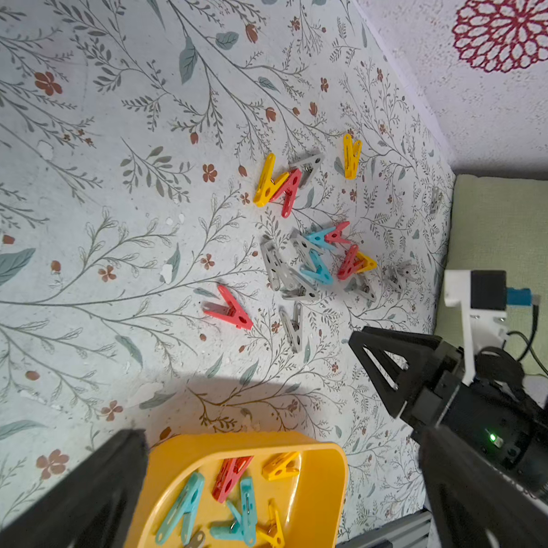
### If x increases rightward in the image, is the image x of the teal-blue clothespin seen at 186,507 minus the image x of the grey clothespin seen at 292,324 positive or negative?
Negative

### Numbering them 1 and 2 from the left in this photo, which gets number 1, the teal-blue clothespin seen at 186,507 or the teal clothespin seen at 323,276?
The teal-blue clothespin

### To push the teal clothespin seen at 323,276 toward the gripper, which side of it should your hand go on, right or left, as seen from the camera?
Right

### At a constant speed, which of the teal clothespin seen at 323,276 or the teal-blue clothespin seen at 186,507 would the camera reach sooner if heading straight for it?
The teal-blue clothespin

